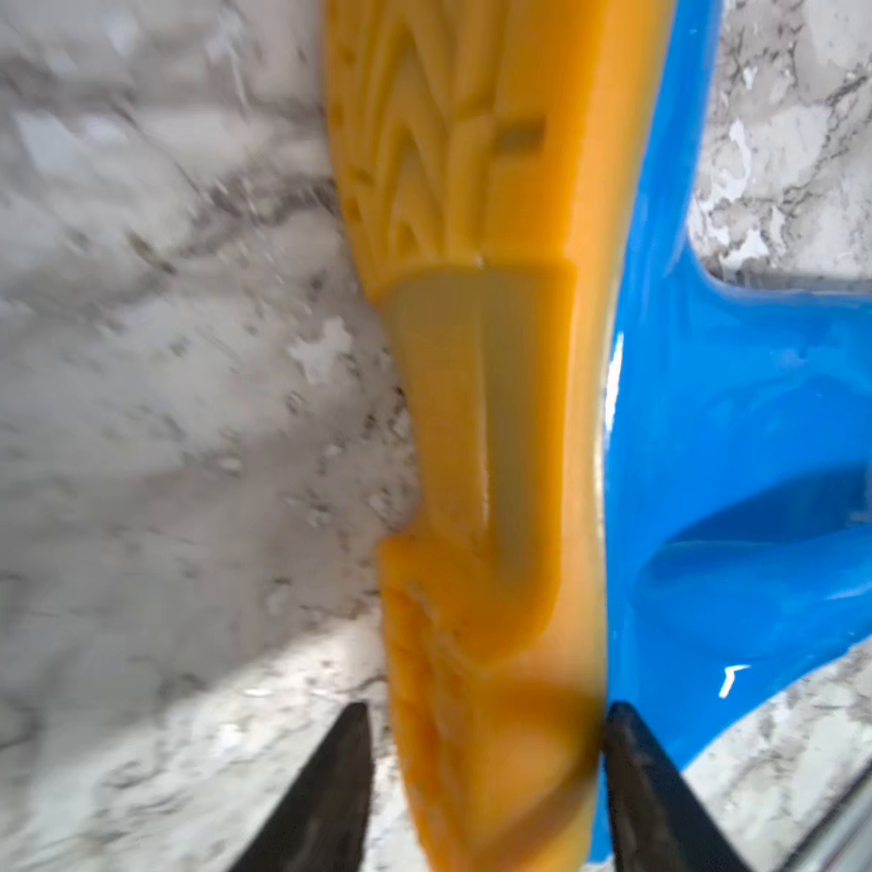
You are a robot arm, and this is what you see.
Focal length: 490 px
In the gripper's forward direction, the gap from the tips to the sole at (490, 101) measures 1.3 cm.
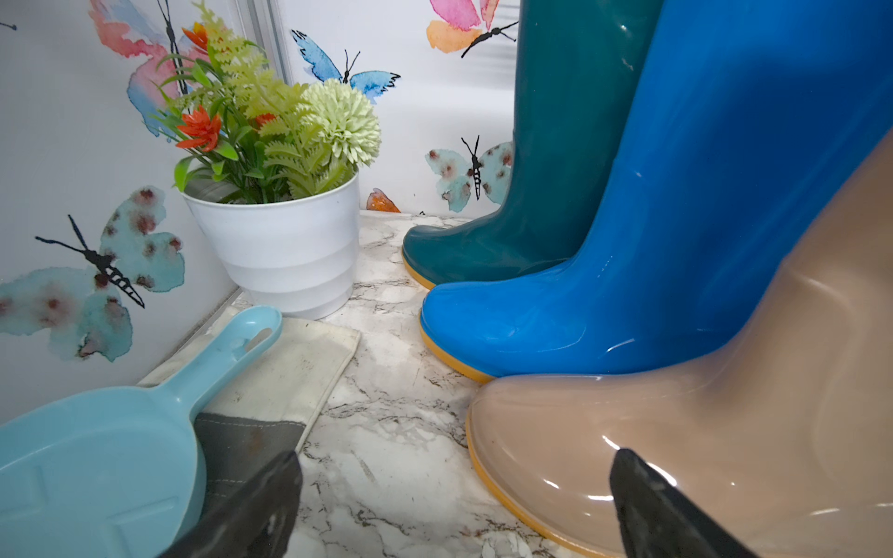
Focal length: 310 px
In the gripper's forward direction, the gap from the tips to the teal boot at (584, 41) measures 17.4 cm.
